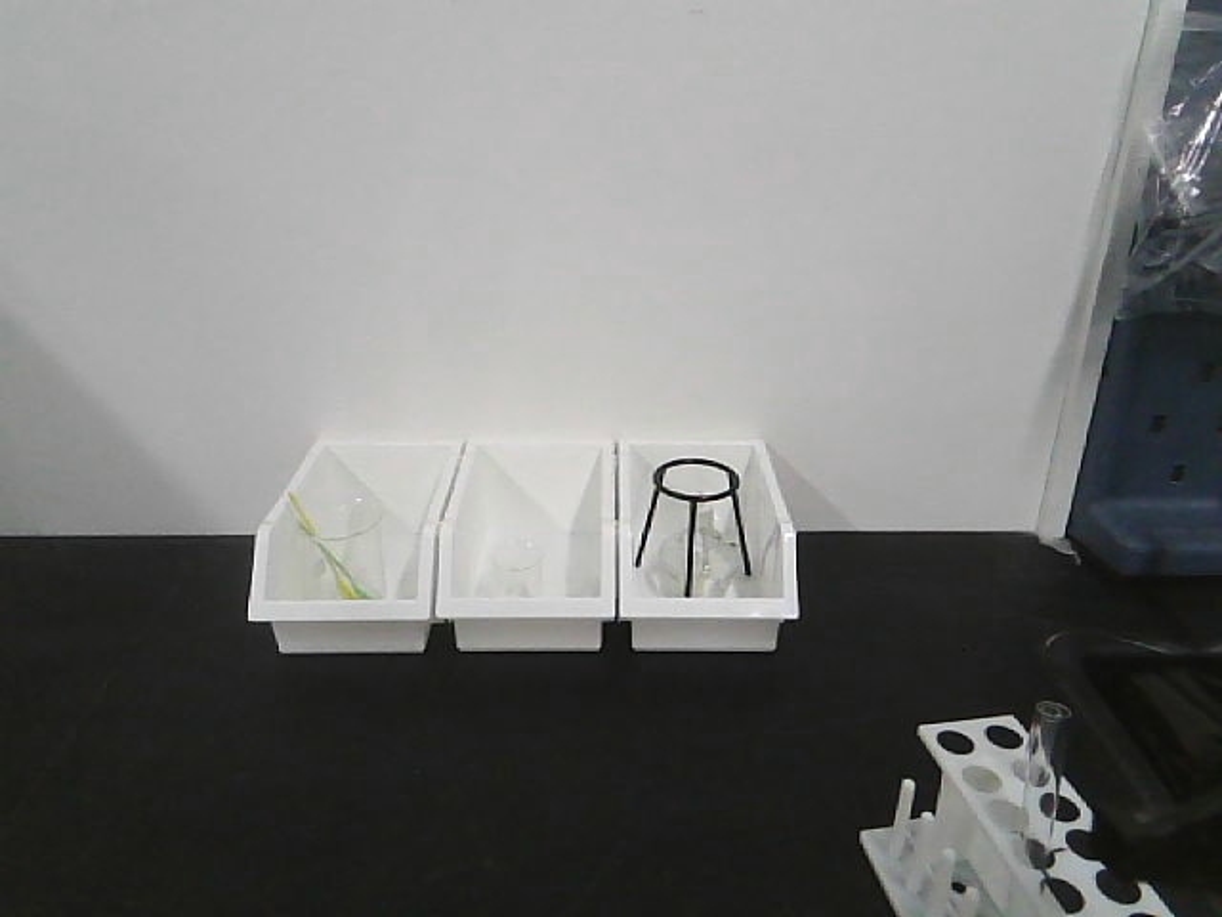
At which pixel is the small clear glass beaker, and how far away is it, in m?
(518, 558), 0.972 m
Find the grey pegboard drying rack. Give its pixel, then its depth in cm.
(1148, 497), 98.4 cm
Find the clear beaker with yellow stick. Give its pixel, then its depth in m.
(350, 547), 0.989 m
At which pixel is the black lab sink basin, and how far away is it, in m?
(1102, 694), 0.433 m
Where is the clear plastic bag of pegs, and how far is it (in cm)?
(1175, 264), 82.0 cm
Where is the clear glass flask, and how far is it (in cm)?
(716, 575), 91.0 cm
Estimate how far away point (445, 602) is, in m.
0.806
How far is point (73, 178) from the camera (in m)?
0.879
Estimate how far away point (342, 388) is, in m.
0.963
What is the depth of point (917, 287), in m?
0.930
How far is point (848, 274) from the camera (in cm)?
91.7
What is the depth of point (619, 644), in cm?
85.5
